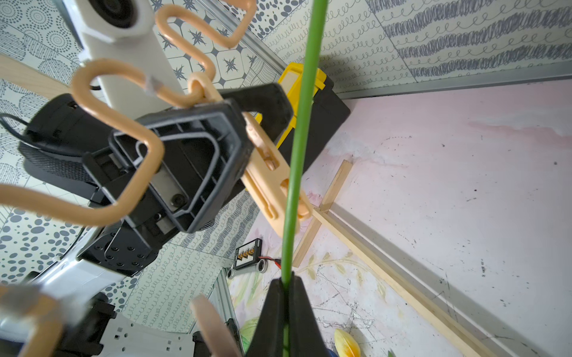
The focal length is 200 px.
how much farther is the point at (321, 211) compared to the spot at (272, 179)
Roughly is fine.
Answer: 39cm
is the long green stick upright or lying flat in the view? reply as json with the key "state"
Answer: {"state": "upright"}
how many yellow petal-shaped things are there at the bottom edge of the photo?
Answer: just one
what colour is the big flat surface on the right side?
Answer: it's a pale pink.
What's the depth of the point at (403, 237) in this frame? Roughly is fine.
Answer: 34cm
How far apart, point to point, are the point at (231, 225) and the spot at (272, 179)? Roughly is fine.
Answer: 73cm
